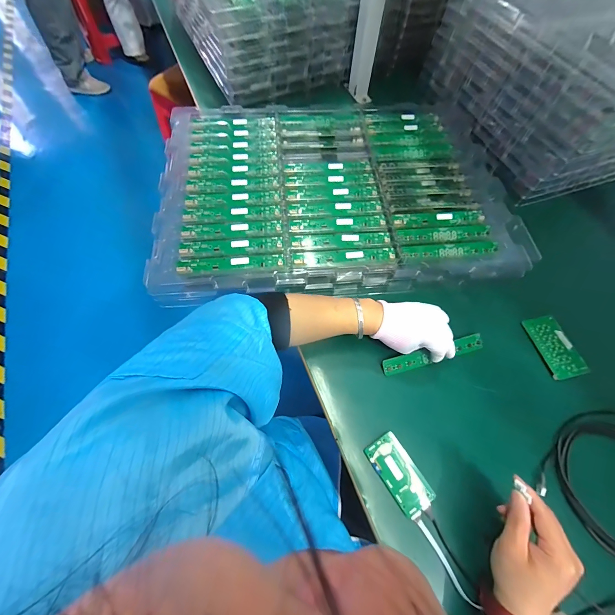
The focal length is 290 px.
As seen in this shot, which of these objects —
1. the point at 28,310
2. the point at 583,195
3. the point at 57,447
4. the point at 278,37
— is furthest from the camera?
the point at 28,310

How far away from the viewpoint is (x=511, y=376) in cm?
48.7

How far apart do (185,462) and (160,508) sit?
2.7 cm

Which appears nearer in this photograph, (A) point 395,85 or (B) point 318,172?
(B) point 318,172

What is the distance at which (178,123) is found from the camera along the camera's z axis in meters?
0.610

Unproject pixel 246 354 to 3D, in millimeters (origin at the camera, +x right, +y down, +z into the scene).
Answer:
(-63, 48, 303)

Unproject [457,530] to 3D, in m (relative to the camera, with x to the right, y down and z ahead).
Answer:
(0.196, 0.292, 0.385)

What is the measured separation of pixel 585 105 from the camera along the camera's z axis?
0.492 meters

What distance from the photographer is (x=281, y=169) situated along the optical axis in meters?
0.593

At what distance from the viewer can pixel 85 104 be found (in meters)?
1.963

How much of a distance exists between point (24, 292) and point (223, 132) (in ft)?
4.506

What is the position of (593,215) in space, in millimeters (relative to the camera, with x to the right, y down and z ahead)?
(763, -245, 783)

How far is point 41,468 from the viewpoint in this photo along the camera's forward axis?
15.0 cm

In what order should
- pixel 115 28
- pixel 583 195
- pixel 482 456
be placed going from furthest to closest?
pixel 115 28
pixel 583 195
pixel 482 456

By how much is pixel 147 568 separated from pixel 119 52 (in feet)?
9.240

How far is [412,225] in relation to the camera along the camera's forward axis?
1.789 feet

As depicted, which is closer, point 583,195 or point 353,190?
point 353,190

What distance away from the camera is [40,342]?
129.8 cm

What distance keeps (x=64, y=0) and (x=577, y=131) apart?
2534 mm

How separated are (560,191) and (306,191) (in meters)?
0.571

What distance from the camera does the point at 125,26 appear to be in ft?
5.997

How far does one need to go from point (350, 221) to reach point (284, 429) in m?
0.416
